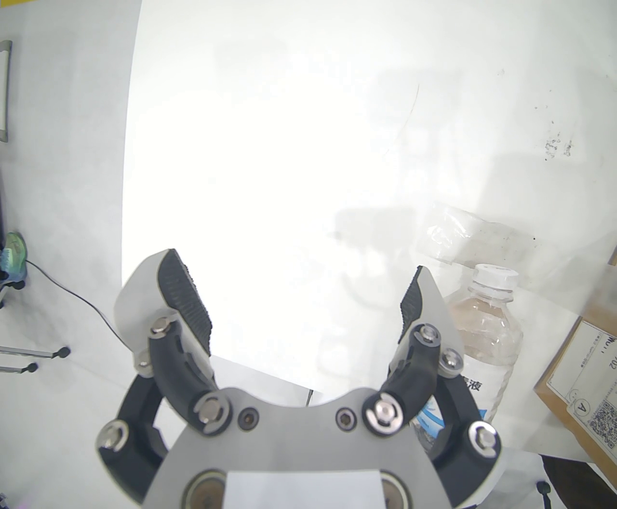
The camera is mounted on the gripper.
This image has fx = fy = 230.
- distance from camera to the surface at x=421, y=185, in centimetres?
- 20.0 centimetres.
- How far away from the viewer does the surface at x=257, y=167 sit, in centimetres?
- 22.3 centimetres.
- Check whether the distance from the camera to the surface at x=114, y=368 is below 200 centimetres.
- Yes.
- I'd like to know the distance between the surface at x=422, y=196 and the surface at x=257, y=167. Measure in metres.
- 0.157 metres.
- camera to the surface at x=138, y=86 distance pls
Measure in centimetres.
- 22.6 centimetres.
